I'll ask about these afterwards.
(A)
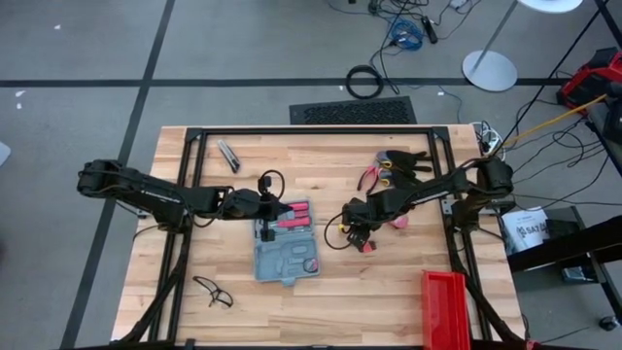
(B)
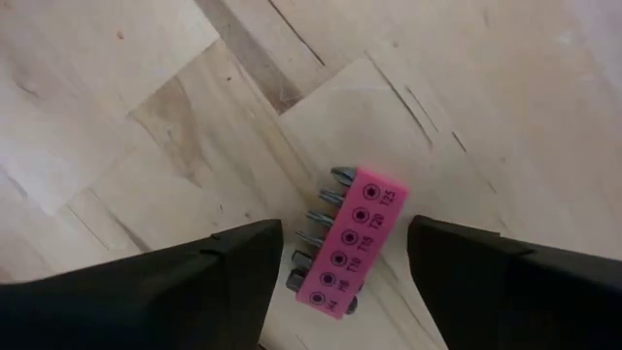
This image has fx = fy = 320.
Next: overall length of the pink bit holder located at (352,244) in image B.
4.3 centimeters
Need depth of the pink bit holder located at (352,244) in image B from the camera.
8.8 centimeters
